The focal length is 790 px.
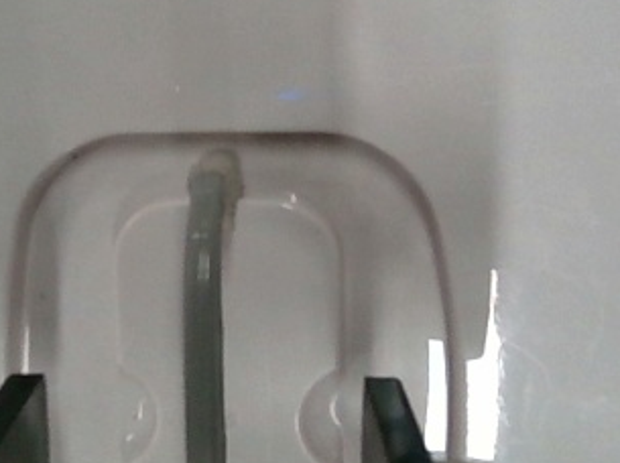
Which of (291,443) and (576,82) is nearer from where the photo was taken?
(576,82)

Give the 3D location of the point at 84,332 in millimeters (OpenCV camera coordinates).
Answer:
(-49, 22, 171)

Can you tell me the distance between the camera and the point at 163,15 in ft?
0.498

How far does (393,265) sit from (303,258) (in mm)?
18

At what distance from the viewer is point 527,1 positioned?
15.0 cm

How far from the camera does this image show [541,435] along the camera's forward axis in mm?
171

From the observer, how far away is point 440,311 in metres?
0.165

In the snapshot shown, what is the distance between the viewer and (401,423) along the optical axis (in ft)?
0.465

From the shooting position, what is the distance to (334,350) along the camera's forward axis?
0.168 m

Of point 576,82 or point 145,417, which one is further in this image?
point 145,417

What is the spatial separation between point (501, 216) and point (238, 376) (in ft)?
0.208

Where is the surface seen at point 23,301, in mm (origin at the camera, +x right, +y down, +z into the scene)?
(-62, 15, 169)

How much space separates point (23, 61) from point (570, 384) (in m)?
0.129

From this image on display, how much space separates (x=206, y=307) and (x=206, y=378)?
0.016 m

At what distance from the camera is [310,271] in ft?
0.539

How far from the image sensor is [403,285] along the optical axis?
164 millimetres

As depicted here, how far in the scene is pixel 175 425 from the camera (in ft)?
0.572

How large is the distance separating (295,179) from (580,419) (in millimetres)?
76

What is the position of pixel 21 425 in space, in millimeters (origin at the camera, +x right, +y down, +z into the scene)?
(-53, 35, 146)

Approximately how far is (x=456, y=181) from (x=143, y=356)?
0.075 meters
